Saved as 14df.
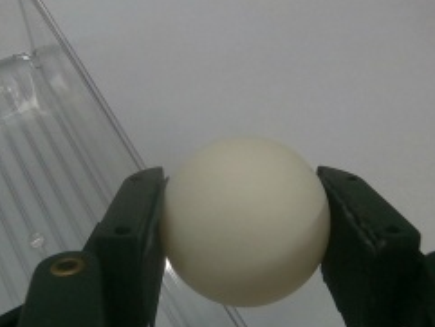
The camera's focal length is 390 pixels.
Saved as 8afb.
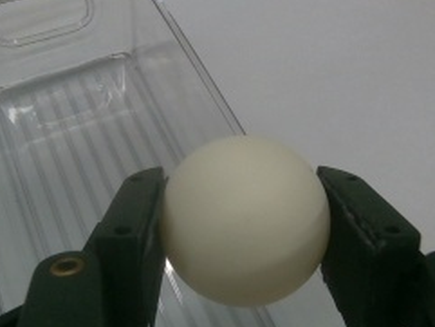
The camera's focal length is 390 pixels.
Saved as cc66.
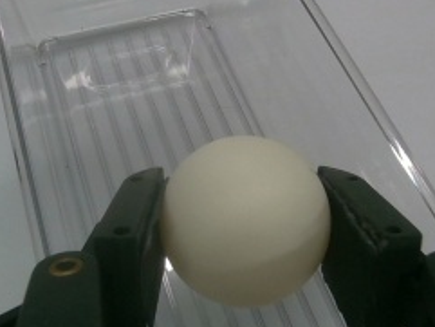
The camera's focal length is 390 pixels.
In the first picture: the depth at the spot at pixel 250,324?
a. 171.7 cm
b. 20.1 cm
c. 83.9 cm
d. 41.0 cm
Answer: b. 20.1 cm
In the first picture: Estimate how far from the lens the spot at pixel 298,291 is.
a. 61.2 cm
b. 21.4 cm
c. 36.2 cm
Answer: b. 21.4 cm
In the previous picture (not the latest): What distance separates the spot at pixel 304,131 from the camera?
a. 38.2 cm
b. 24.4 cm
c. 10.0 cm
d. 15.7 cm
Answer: b. 24.4 cm
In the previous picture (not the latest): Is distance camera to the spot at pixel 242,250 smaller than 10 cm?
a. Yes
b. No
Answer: a. Yes
